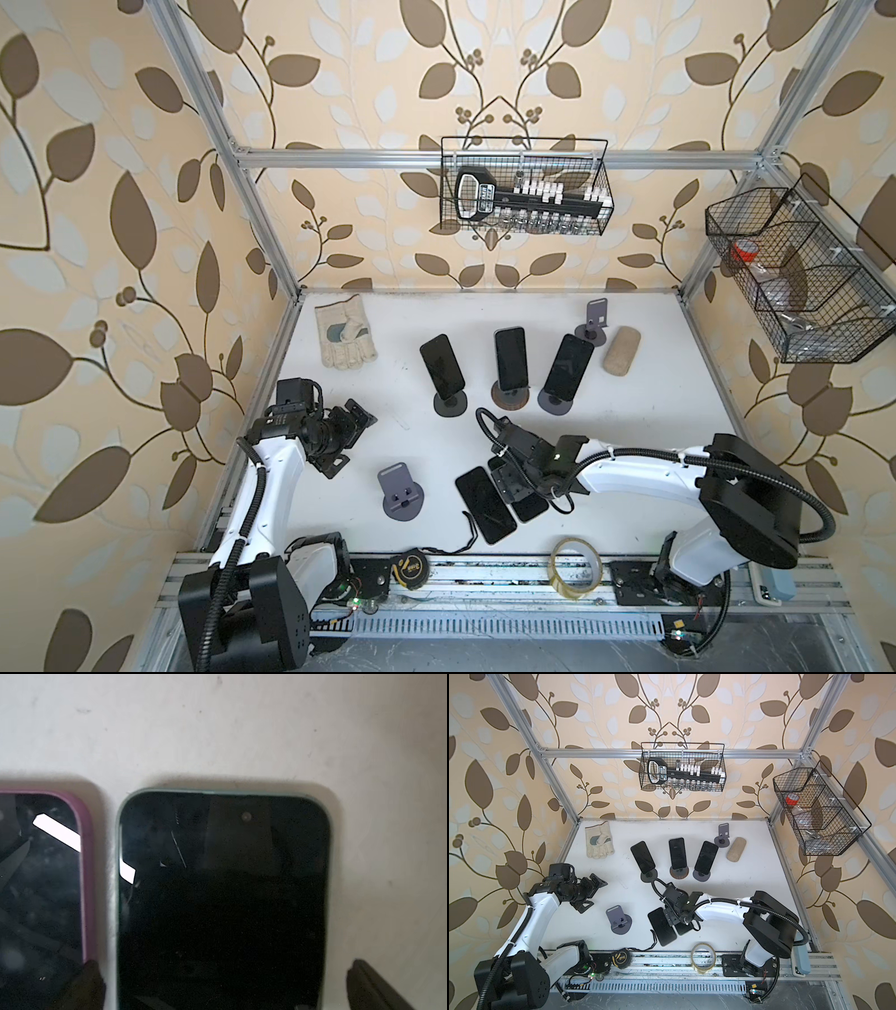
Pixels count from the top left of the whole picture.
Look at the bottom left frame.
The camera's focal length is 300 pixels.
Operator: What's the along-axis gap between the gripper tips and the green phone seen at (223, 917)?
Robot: Around 0.6 in to go.
